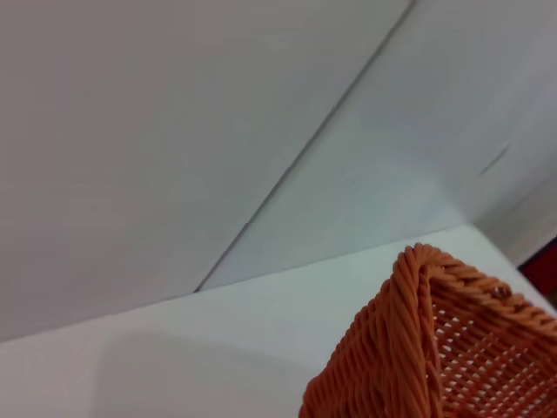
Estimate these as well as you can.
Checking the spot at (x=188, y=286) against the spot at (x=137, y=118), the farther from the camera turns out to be the spot at (x=188, y=286).
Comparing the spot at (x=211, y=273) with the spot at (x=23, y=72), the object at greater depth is the spot at (x=211, y=273).
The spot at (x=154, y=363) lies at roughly 353 millimeters from the camera.
